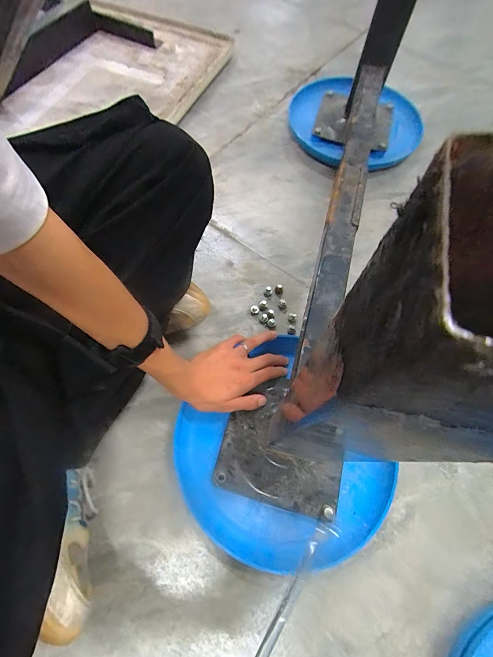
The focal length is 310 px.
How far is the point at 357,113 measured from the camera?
532 mm

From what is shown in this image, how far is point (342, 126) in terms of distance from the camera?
2.195 feet

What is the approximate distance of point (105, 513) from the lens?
398 mm

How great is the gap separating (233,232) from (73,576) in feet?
1.779

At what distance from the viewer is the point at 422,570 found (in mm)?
388

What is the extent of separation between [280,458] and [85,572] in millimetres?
251

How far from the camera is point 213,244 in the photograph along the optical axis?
57.8 cm

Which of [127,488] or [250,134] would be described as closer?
[127,488]

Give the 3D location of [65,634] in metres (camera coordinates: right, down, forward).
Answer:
(-0.177, 0.300, 0.300)

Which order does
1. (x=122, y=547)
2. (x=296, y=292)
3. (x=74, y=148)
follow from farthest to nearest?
(x=296, y=292) → (x=122, y=547) → (x=74, y=148)

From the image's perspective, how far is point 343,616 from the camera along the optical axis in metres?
0.367

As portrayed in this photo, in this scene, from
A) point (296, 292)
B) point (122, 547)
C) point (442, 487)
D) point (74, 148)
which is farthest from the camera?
point (296, 292)

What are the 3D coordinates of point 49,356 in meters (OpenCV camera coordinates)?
(-0.238, 0.033, 0.369)

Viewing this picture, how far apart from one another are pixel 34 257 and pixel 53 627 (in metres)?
0.348

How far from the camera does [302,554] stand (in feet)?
1.217

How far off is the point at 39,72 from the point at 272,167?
62.2cm

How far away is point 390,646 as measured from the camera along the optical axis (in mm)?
357

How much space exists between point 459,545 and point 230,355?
392 mm

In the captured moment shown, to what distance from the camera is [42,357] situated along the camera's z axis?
36.4 cm

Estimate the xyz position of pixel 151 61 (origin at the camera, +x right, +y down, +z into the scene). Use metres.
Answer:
(-0.238, -0.673, 0.772)

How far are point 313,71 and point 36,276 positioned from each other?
35.65 inches

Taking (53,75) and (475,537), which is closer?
(475,537)
